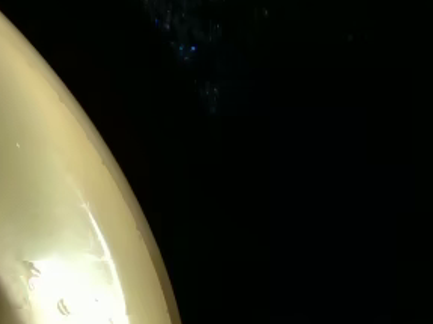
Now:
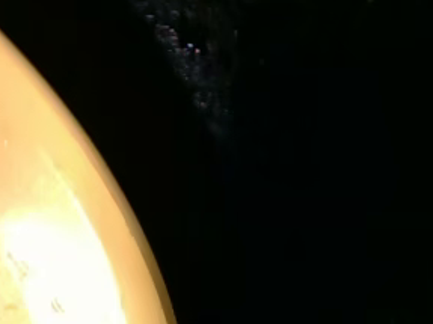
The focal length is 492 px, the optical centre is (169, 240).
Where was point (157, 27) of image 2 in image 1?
moved
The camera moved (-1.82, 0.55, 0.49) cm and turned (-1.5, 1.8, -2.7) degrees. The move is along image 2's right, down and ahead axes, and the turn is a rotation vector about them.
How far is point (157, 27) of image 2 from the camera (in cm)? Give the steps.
Match in image 1: it moved, so can't triangulate
Depth by eye ≈ 8.0 cm
